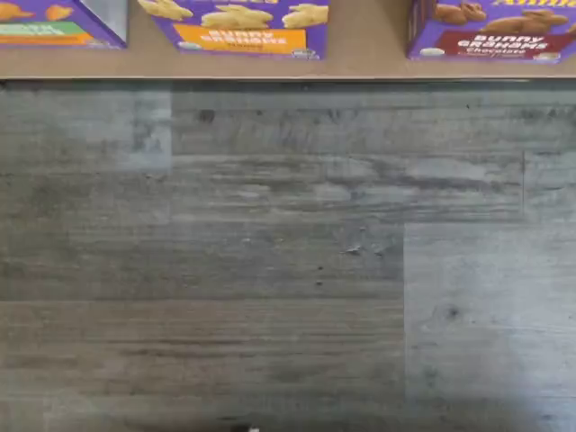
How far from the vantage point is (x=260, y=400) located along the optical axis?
0.585 metres

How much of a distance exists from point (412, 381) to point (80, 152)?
16.99 inches

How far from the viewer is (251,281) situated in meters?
0.583

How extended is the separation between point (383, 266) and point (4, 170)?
0.421m

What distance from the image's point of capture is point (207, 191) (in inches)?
22.99

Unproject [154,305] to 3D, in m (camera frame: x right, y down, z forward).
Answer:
(-0.153, 0.086, 0.587)

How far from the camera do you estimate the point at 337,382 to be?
1.908 feet

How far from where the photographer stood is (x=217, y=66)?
0.514m

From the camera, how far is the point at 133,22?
1.685 ft

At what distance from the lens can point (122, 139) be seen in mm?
587

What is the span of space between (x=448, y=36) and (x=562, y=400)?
396 millimetres

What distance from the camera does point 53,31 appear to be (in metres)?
0.461

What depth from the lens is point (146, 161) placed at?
0.586m

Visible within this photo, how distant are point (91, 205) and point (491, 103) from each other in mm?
441

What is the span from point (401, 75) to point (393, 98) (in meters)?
0.069

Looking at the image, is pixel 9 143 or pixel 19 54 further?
pixel 9 143

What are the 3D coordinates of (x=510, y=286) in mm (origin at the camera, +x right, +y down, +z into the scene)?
(226, 64, 575)

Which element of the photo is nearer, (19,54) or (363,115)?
(19,54)

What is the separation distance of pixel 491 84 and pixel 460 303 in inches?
9.20

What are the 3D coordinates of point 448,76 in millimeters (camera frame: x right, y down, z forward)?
(143, -140, 511)
